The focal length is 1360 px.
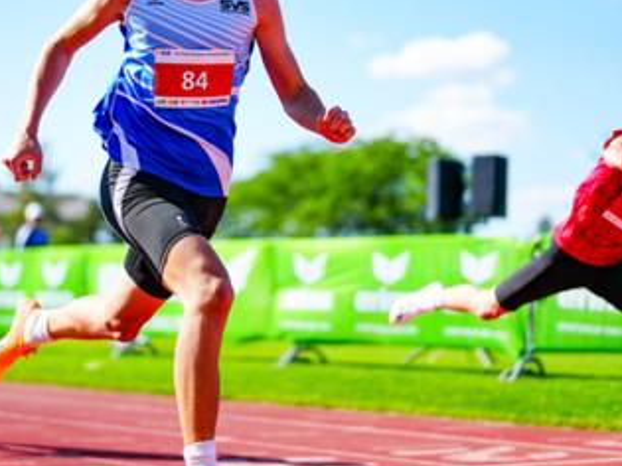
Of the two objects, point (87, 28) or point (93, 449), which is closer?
point (87, 28)

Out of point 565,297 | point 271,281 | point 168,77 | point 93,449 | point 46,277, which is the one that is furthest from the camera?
point 46,277

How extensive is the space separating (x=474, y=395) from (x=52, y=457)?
18.9 feet

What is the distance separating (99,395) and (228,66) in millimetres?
10176

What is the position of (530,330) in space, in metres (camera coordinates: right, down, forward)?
(2.52, 1.12, 15.68)

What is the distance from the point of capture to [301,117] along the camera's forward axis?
5619 millimetres

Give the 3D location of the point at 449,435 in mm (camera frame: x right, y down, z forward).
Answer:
(1091, 1596, 10791)

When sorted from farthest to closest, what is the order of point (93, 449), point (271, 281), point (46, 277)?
point (46, 277)
point (271, 281)
point (93, 449)

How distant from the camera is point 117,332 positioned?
20.0 feet

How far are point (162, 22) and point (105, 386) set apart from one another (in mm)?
11389

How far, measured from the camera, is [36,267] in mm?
23188

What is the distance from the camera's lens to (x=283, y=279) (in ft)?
62.1

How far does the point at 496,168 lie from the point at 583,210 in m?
11.7

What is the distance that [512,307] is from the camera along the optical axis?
8.52 meters

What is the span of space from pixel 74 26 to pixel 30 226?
1918cm

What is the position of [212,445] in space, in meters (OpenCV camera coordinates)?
(-0.35, 0.75, 4.82)

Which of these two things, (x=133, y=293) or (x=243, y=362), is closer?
(x=133, y=293)

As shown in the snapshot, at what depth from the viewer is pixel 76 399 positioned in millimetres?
14539

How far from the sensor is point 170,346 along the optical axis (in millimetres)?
23991

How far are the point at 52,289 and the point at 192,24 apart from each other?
1801 cm

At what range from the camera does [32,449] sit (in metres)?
9.59

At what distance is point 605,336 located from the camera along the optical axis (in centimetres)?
1517

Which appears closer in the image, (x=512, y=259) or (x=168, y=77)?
(x=168, y=77)
